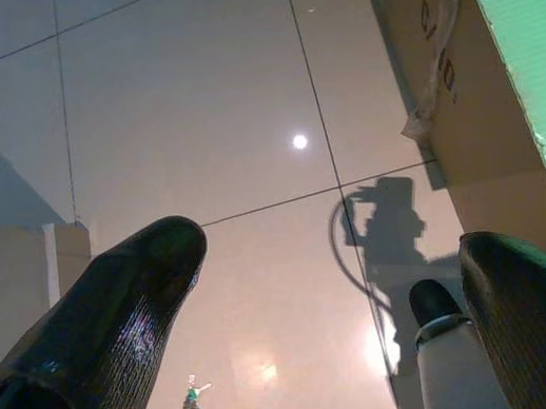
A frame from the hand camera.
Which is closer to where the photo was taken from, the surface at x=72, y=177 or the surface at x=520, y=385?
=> the surface at x=520, y=385
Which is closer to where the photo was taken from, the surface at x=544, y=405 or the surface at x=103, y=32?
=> the surface at x=544, y=405
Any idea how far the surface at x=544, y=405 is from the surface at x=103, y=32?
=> approx. 102.6 cm
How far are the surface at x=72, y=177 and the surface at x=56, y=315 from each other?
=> approx. 89.7 cm
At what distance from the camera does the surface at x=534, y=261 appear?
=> approx. 7.6 cm
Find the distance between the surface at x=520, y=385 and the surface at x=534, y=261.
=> approx. 2.2 cm
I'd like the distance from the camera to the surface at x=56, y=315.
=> approx. 6.5 cm
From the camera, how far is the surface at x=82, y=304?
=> approx. 6.6 cm
